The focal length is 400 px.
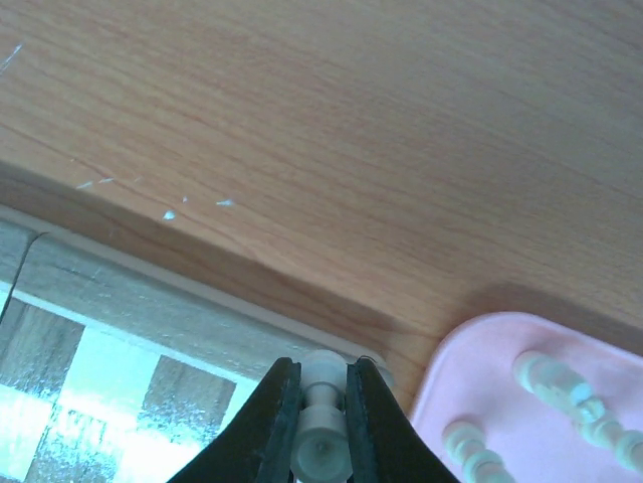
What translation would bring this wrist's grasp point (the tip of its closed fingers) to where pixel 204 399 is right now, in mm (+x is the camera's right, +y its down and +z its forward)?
(-44, 24, 48)

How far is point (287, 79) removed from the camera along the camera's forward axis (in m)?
0.168

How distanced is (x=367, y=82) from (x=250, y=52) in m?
0.051

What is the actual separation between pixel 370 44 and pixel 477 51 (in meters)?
0.047

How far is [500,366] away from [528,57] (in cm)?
13.4

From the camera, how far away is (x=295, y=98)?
0.168 metres

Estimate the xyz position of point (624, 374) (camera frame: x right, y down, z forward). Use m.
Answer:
(0.130, 0.058, 0.168)

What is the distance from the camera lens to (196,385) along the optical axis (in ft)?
0.471

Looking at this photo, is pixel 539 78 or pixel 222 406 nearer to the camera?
pixel 222 406

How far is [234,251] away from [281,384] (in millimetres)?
99

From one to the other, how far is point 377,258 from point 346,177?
0.121 ft

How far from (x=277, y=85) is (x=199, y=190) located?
0.184 feet

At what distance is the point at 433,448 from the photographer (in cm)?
16.7

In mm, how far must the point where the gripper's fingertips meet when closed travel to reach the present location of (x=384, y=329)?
79

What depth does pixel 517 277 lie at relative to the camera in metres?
0.170

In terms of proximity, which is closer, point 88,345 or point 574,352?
point 88,345

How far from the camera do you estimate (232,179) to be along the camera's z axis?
0.550 ft

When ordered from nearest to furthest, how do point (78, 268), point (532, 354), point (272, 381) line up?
point (272, 381) < point (78, 268) < point (532, 354)

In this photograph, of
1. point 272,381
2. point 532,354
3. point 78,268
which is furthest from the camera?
point 532,354

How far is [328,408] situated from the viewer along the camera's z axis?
8.2 cm

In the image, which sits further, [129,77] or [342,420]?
[129,77]

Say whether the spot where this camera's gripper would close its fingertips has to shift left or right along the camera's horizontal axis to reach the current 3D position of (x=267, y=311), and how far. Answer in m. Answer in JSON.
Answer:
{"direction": "left", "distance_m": 0.024}

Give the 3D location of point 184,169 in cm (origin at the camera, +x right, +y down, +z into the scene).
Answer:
(-5.9, -3.0, 16.7)

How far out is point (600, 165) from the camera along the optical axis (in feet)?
0.558

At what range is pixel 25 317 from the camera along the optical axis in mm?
141

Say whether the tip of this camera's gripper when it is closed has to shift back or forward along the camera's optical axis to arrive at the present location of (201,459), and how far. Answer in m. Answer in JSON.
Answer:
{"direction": "back", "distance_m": 0.042}

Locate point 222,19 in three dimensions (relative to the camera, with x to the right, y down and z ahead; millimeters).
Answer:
(-43, -94, 167)
